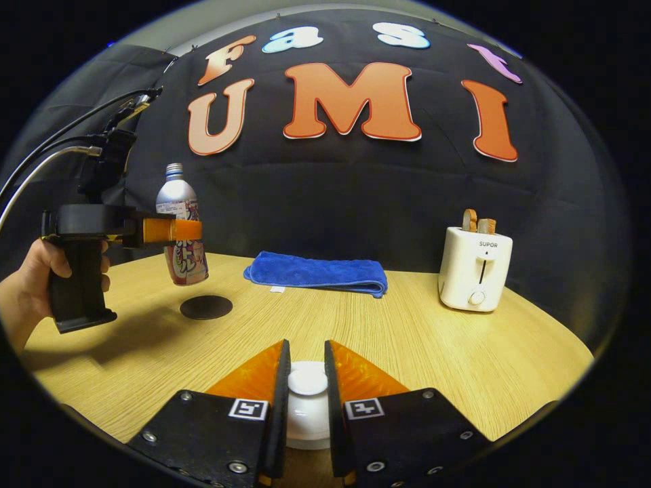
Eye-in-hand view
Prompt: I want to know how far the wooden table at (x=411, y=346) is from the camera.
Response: about 24.8 centimetres

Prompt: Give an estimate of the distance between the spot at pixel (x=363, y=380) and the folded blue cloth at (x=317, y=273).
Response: about 39.6 centimetres

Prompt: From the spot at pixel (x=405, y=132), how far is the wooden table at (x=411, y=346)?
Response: about 52.1 centimetres

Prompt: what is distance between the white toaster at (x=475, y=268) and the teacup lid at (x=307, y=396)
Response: about 35.3 centimetres

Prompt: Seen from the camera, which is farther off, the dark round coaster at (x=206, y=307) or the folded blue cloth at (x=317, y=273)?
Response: the folded blue cloth

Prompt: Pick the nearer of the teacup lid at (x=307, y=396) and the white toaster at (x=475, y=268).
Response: the teacup lid

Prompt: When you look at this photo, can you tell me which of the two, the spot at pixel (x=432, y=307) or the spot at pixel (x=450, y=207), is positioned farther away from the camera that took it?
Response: the spot at pixel (x=450, y=207)

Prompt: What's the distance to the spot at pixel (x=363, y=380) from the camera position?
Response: about 9.3 centimetres

